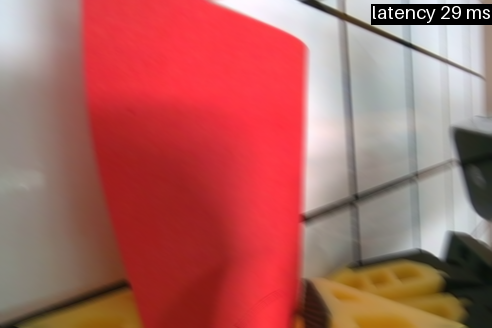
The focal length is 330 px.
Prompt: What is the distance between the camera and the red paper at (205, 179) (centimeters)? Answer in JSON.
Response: {"answer_cm": 9}

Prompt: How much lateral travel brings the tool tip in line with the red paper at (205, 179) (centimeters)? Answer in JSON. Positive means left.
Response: {"left_cm": 1}

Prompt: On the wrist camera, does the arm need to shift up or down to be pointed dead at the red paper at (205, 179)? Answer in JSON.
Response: {"answer": "up"}

